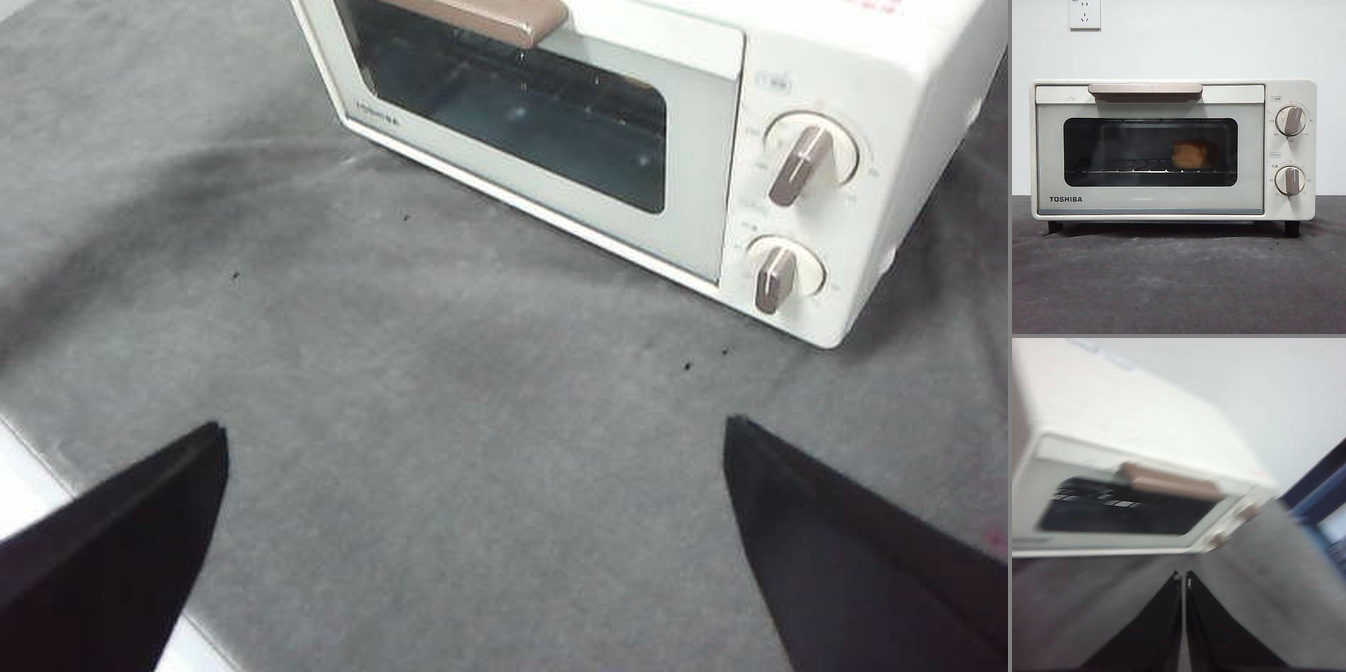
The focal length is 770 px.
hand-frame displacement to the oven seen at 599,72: 0.058m to the right, 0.023m up, 0.264m forward
